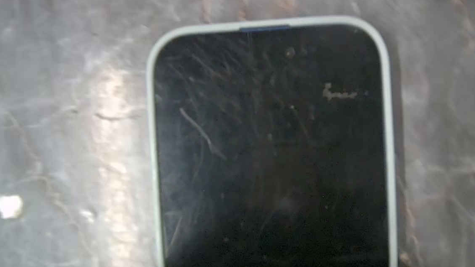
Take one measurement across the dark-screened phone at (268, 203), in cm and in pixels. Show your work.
Real span ≈ 7.8 cm
Opposite edges: (155, 210), (394, 196)
Apparent span = √((394 − 155)² + (210 − 196)²) = 239 px
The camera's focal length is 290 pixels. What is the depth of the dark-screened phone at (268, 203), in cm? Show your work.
Distance = focal length × real span / apparent span = 290 × 7.8 / 239 = 9.5 cm
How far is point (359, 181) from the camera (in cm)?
9.1
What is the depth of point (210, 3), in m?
0.10
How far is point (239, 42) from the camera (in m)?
0.09
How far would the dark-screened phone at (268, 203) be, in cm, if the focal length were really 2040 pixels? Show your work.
Distance = focal length × real span / apparent span = 2040 × 7.8 / 239 = 66.6 cm
